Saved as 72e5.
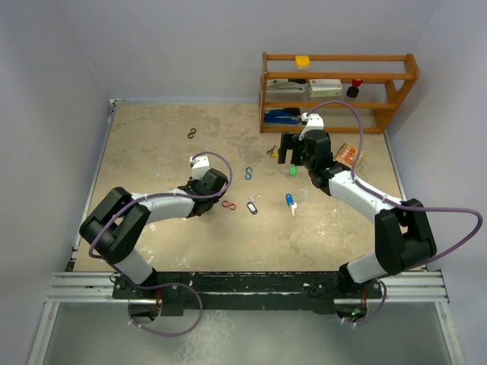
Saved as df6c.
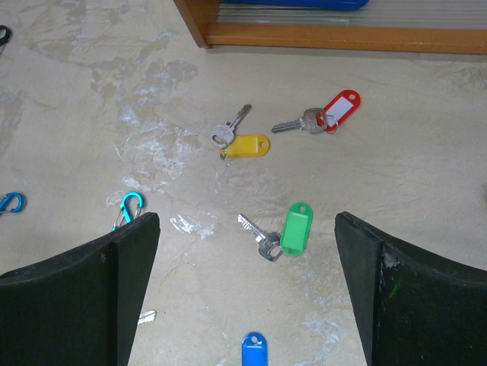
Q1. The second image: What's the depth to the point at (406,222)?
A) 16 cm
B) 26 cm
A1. B

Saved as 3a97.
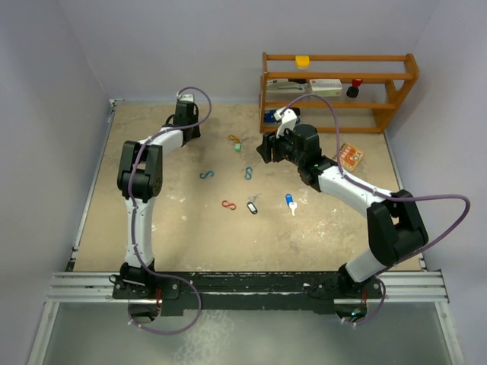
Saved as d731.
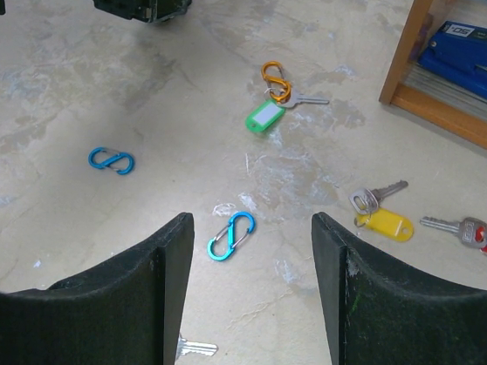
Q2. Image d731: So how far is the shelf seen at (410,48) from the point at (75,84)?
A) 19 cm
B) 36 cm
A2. B

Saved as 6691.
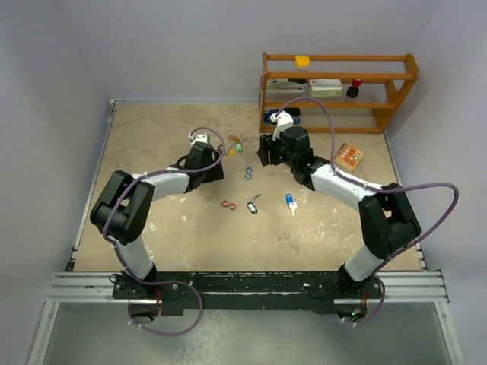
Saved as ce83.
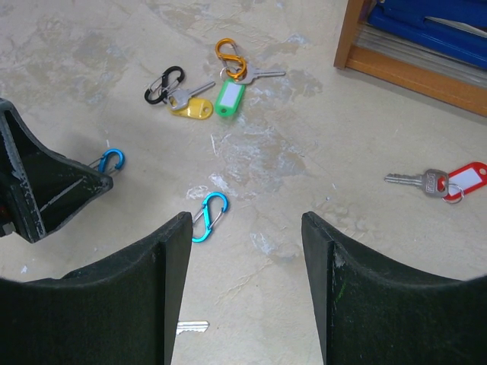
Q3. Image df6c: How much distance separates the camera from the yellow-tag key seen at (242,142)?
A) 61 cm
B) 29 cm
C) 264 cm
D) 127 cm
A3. B

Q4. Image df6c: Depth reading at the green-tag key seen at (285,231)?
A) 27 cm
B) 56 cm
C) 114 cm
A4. A

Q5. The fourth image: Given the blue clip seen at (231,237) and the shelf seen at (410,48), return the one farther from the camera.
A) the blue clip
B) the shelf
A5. A

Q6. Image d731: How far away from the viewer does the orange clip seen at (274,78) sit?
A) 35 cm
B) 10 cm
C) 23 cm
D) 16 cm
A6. A

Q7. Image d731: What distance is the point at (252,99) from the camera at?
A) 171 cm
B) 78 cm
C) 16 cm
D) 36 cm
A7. D

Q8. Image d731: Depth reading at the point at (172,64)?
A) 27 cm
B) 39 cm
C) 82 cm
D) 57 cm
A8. B

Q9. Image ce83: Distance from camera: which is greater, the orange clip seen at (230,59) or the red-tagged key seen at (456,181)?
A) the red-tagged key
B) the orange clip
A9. B

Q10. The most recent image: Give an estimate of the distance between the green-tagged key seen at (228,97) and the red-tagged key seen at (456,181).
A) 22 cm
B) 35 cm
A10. A

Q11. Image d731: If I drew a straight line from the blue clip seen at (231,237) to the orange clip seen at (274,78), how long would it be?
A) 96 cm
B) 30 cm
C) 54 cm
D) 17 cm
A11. D

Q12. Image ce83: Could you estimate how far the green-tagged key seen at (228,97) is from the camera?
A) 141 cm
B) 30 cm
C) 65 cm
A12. B

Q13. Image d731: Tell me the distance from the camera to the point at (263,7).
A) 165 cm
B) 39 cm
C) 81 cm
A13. B

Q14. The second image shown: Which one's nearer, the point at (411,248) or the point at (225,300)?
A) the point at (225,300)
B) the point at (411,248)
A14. B

